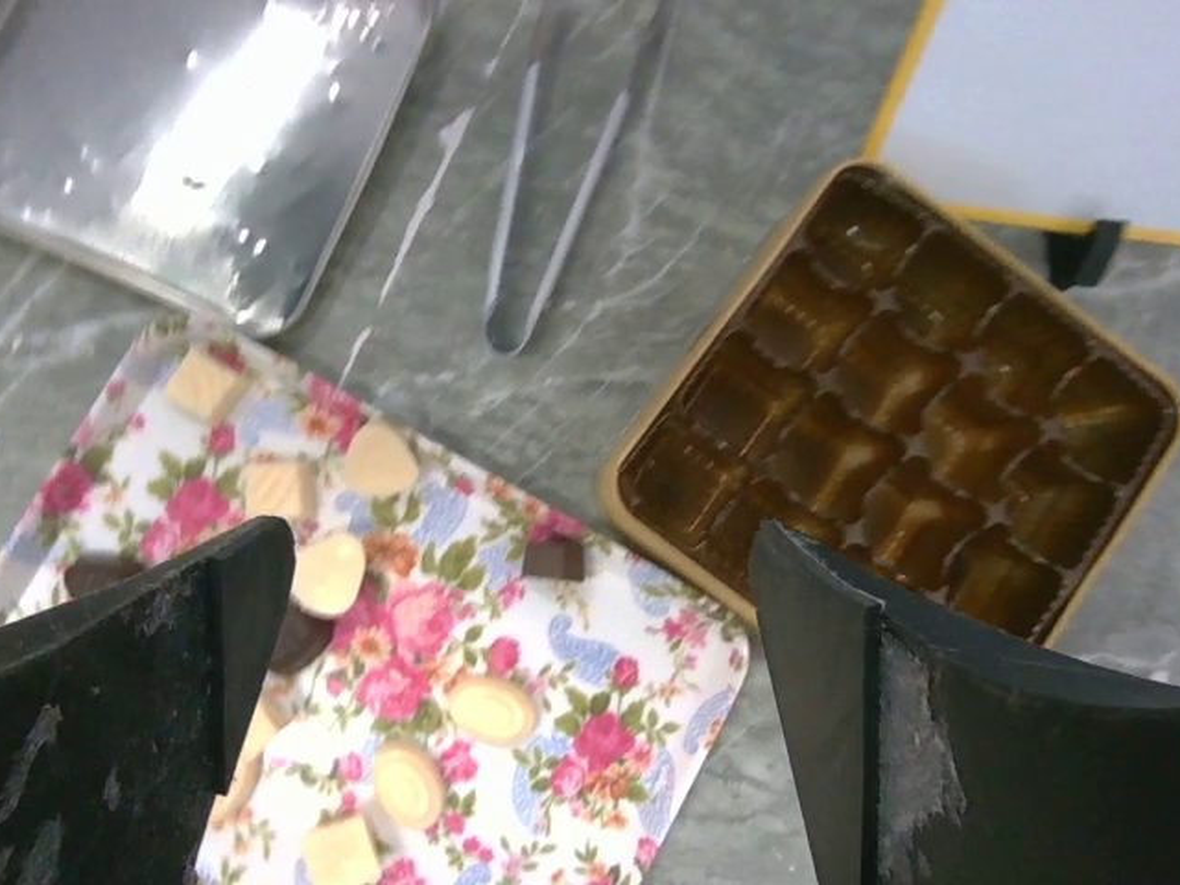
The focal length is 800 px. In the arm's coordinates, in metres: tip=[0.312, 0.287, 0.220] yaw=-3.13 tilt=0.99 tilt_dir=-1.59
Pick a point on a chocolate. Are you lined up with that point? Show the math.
Chocolate: pixel (555, 554)
Spot straight below the gripper: (520, 538)
Gap right in the image ≈ 0.015 m
Gap up in the image ≈ -0.006 m
Image right, in the arm's axes = (cos(yaw), sin(yaw)) = (cos(-3.13), sin(-3.13)) = (-1.000, -0.012)
Image up, in the arm's axes = (-sin(yaw), cos(yaw)) = (0.012, -1.000)
Move = gap right * image right + gap up * image up = 0.015 * (-1.000, -0.012) + (-0.006) * (0.012, -1.000) = (-0.015, 0.006) m
Goal = tip + move = (0.312, 0.287) + (-0.015, 0.006) = (0.297, 0.293) m
Distance to move = sqrt((-0.015)^2 + 0.006^2) = 0.016 m
Lined up (within 0.02 m)? 0.016 < 0.02, so yes
